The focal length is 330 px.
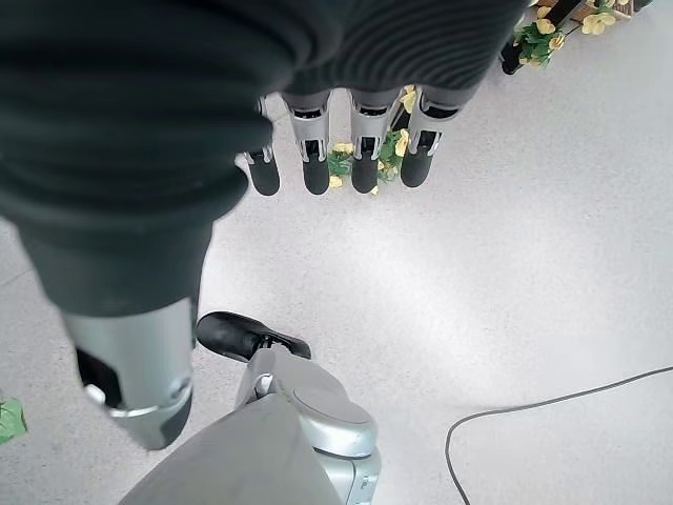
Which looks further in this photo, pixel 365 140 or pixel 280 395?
pixel 280 395

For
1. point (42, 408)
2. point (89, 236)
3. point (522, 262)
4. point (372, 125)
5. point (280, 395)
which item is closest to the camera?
point (89, 236)

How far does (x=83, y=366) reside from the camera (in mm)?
73

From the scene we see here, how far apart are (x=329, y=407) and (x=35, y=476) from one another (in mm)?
526

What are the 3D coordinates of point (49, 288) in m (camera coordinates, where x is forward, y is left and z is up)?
(0.061, 0.049, -0.004)

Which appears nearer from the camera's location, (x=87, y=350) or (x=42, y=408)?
(x=87, y=350)

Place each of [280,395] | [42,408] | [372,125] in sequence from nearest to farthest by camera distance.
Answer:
[372,125] → [280,395] → [42,408]

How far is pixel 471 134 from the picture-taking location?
0.666 metres

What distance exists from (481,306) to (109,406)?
0.634 m

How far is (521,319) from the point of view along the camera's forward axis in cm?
61.4

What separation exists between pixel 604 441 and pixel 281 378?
0.660 meters

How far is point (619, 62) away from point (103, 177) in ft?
3.598

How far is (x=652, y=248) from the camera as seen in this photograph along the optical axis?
670mm

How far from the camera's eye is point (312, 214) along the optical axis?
602 millimetres

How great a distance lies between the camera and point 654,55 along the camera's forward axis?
76.7cm

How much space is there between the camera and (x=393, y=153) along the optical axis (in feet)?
1.648

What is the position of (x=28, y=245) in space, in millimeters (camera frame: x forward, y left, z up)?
(55, 48, 4)

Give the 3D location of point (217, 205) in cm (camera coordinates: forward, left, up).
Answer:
(6.2, 1.9, 1.2)

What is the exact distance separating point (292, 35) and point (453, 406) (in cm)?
63.7

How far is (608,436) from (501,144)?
0.576m

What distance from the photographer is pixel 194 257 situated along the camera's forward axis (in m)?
0.066

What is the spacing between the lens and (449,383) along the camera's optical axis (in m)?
0.582

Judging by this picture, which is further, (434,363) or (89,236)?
(434,363)
